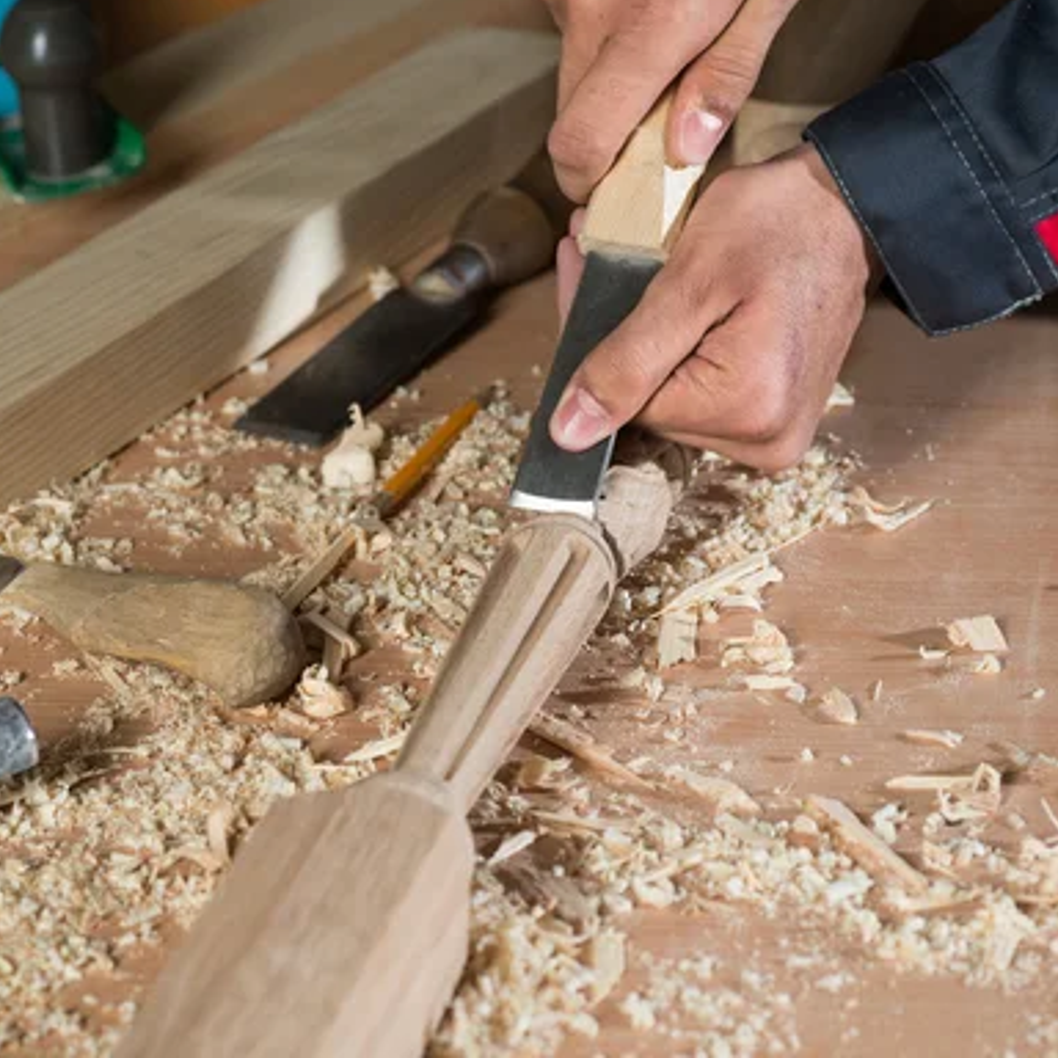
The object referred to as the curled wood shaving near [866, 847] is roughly 5.5 cm long.
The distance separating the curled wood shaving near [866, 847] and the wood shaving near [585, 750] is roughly 11.5 cm.
